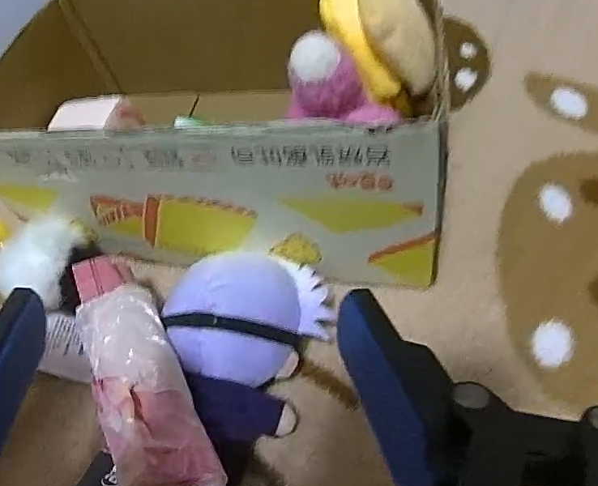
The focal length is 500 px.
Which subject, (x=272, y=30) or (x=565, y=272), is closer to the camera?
(x=565, y=272)

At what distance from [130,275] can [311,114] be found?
0.402 ft

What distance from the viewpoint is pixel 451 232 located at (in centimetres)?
25.0

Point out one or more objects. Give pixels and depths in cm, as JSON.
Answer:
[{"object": "purple plush", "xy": [243, 317], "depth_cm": 19.9}, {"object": "open cardboard box", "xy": [211, 196], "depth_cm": 20.2}, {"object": "plastic bag", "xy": [146, 390], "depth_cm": 17.9}, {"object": "white fluffy plush", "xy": [36, 261], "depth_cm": 23.2}]

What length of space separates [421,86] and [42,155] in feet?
0.552

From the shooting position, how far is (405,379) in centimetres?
8.8

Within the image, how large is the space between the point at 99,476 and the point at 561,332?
0.211m

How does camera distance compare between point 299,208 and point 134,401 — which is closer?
point 134,401

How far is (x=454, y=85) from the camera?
0.309 m

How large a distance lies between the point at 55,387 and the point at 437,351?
0.191m

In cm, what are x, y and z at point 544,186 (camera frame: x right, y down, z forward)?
(13.6, -2.5, 25.1)

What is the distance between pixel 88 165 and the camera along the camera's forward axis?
0.657ft

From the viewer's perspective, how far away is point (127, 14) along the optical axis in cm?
29.0

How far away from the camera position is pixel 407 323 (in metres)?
0.229

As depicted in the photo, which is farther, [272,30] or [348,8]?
[272,30]

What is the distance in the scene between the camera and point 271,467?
20.1cm

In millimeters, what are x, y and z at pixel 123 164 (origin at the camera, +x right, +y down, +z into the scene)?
(-71, -31, 193)

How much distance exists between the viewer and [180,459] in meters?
0.154
